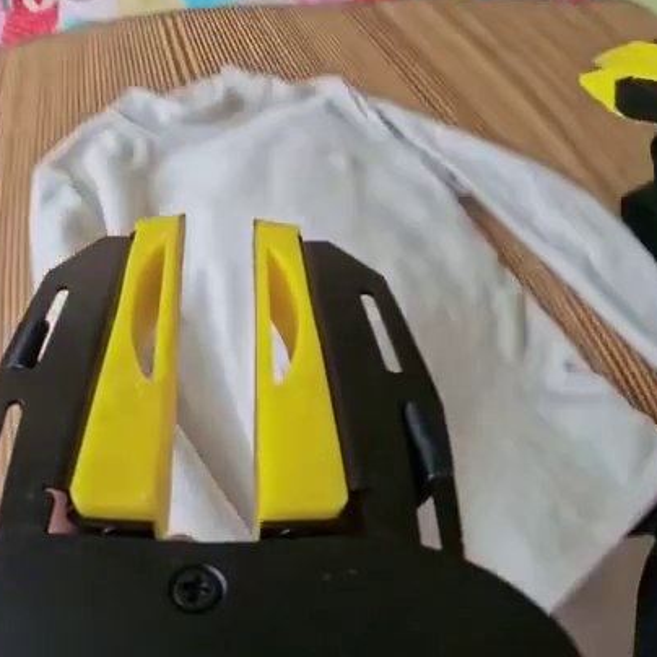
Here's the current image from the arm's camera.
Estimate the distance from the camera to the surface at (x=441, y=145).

Approximately 0.488 meters.

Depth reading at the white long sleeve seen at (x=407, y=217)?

Approximately 0.430 meters.

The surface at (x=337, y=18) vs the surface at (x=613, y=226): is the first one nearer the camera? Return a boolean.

False

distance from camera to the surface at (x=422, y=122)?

Approximately 0.503 meters.

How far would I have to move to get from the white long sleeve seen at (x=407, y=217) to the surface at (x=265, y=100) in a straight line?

Approximately 0.221 meters.

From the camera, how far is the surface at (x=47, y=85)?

Approximately 0.445 meters.

